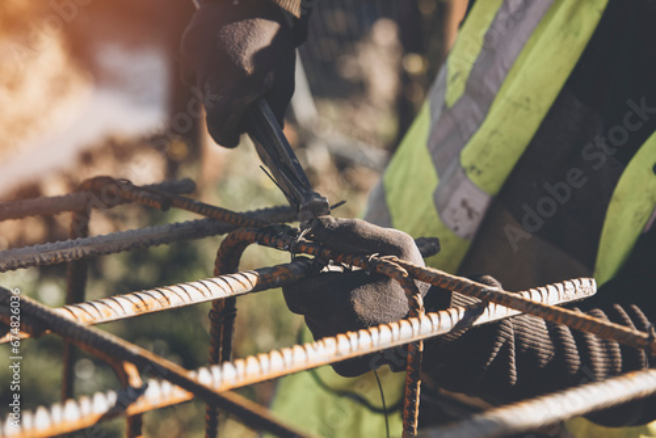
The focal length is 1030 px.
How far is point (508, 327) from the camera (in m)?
0.779
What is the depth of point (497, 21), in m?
1.027
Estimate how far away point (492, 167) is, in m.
0.974
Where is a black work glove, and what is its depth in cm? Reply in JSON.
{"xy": [354, 287], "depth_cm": 73.8}
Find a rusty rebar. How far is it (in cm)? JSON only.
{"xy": [381, 338], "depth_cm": 64.7}
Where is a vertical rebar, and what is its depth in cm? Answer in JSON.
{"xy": [75, 293], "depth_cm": 92.6}
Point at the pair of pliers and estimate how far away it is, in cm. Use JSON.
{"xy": [284, 163], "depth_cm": 82.8}
